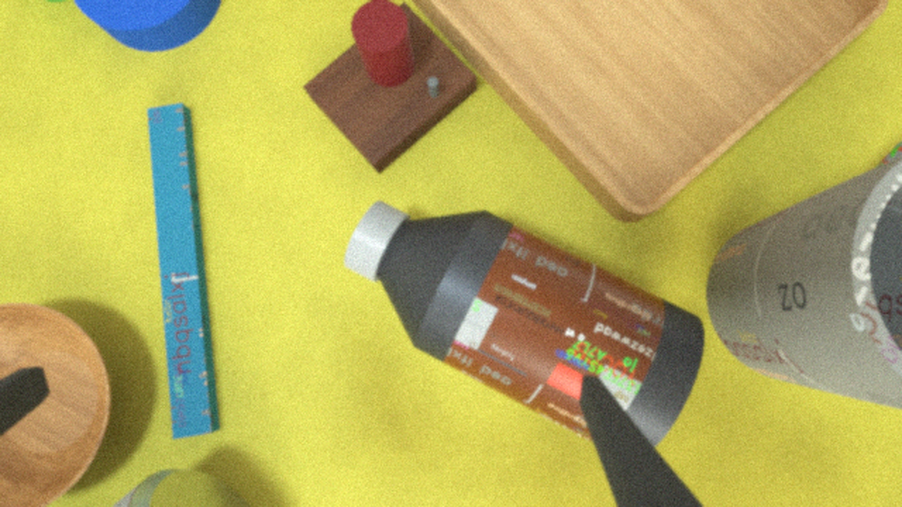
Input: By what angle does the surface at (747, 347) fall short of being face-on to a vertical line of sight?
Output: 87 deg
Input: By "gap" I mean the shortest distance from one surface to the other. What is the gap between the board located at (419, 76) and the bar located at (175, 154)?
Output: 0.06 m
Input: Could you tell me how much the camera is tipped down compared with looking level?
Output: 82 deg
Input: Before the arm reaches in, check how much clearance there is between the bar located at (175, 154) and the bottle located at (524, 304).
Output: 0.07 m
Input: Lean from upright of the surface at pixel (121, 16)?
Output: 90 deg
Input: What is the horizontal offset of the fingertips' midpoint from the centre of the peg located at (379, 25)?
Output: 0.13 m
